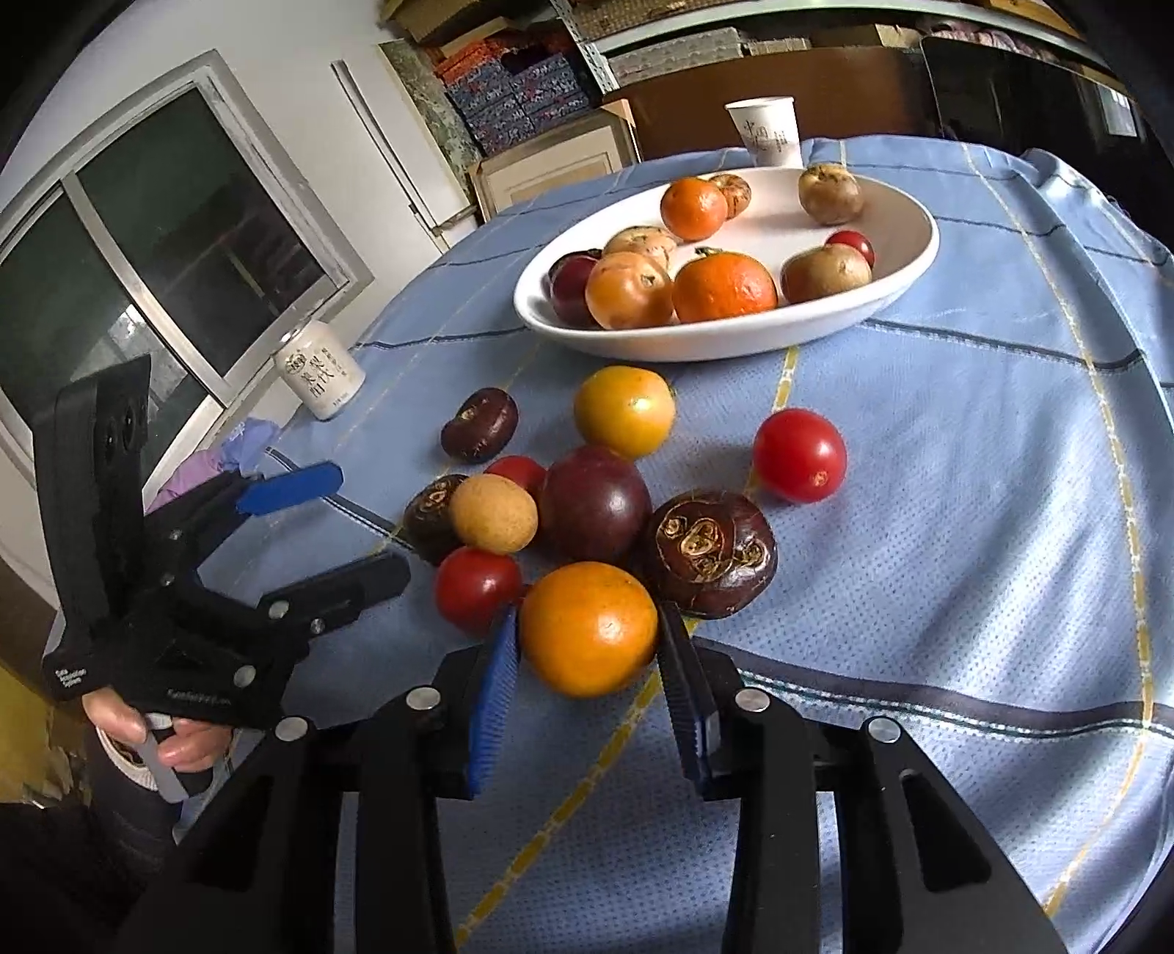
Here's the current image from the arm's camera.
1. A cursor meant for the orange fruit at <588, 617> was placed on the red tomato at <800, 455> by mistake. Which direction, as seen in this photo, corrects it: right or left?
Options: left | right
left
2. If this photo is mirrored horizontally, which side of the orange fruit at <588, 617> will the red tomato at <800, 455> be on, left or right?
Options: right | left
left
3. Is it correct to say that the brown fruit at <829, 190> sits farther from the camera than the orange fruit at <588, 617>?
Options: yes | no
yes
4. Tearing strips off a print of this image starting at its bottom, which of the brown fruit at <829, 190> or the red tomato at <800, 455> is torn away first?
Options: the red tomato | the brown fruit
the red tomato
